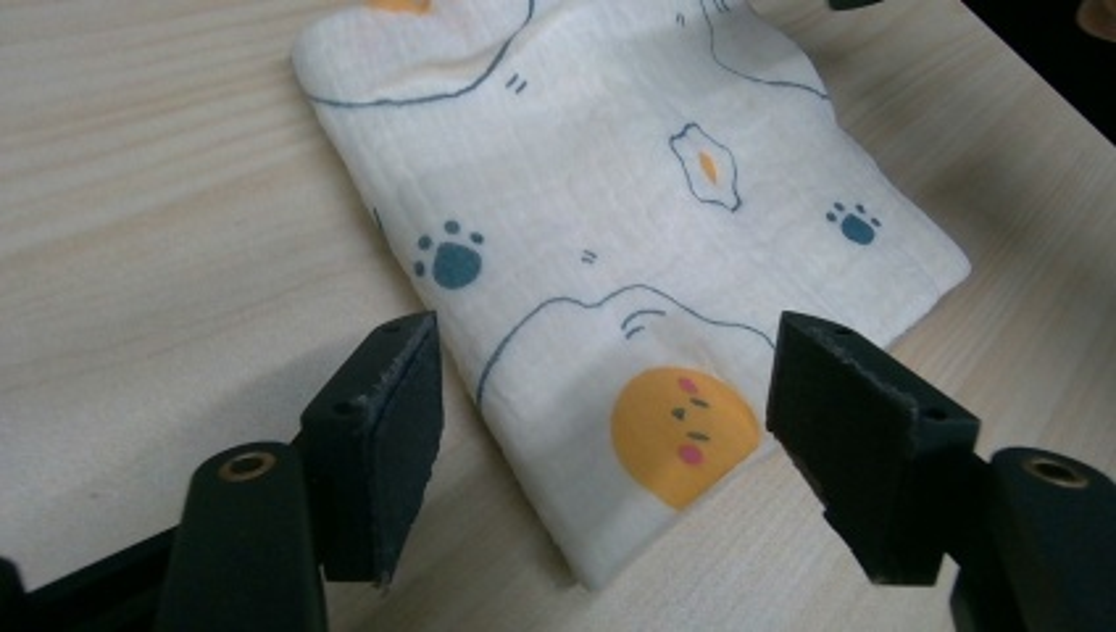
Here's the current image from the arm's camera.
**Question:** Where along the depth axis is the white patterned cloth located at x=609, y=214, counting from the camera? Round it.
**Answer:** about 6 inches

